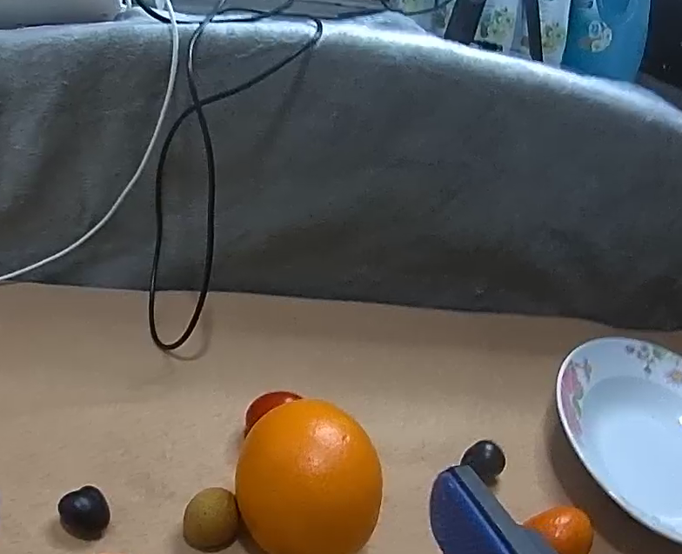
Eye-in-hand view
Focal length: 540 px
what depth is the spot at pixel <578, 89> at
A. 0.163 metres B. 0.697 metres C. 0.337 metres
C
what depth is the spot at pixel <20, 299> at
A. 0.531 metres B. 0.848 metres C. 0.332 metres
C
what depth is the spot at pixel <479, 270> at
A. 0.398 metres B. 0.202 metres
A
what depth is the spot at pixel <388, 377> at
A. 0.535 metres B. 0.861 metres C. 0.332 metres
C
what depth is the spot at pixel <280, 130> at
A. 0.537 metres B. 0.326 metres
B
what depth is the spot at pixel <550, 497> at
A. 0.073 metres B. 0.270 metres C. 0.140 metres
B
